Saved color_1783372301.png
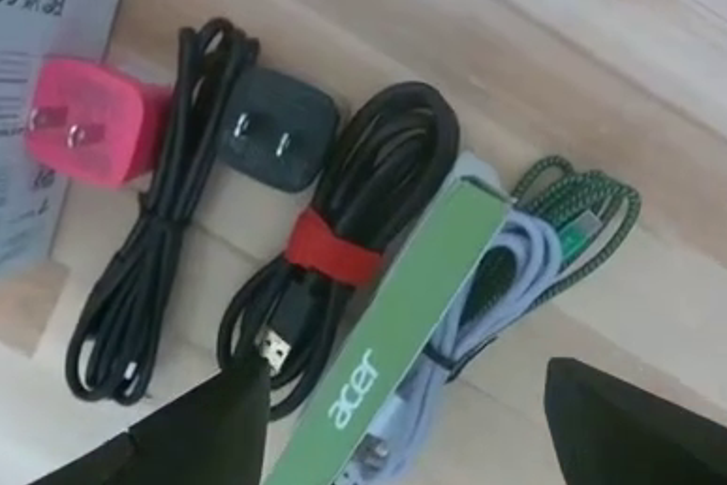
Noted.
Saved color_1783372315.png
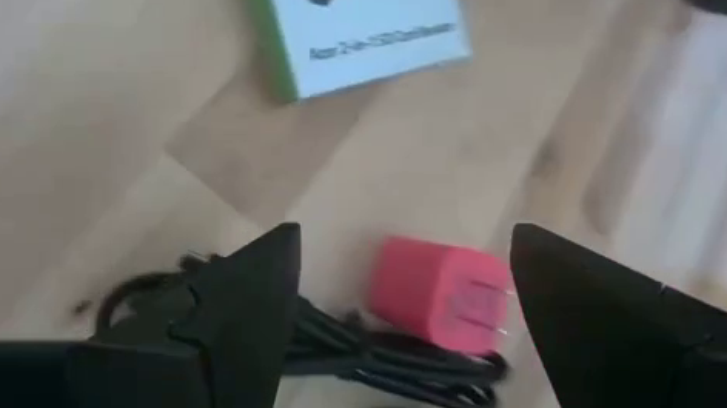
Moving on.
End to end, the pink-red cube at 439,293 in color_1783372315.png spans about five centimetres.
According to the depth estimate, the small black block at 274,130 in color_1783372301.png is eighteen centimetres from the camera.
